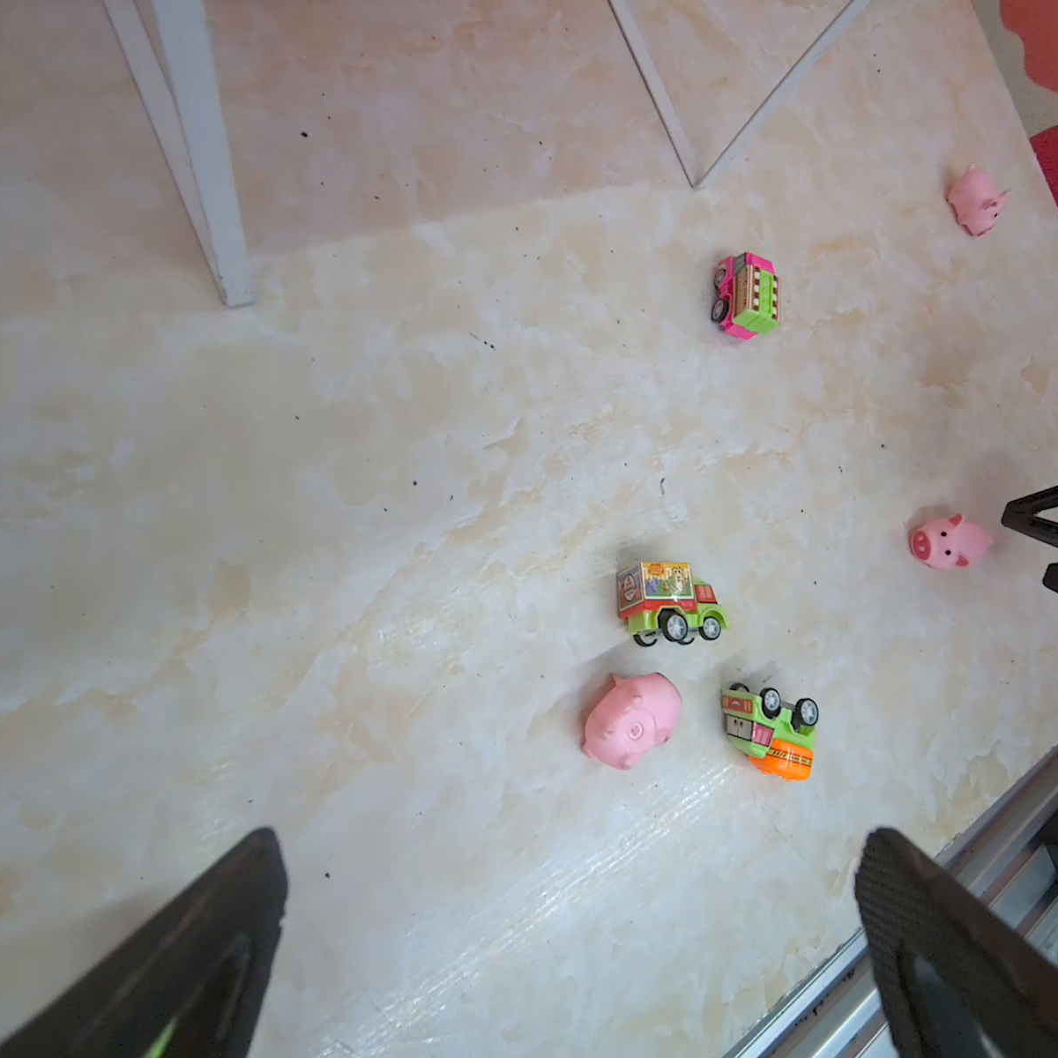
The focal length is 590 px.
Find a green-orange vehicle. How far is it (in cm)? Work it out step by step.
Pixel: (667, 604)
Opposite edges: (618, 606), (717, 599)
Span in the image = sqrt((717 - 618)**2 + (606 - 599)**2) = 99 px
Real span ~ 5.0 cm
Depth = focal length * real span / span in the image = 590 * 5.0 / 99 = 29.8 cm
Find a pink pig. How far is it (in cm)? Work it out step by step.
Pixel: (631, 721)
Opposite edges: (599, 702), (670, 737)
Span in the image = sqrt((670 - 599)**2 + (737 - 702)**2) = 79 px
Real span ~ 3.6 cm
Depth = focal length * real span / span in the image = 590 * 3.6 / 79 = 26.9 cm
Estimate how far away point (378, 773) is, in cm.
25.1
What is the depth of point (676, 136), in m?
0.387
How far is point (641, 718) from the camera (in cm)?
26.9
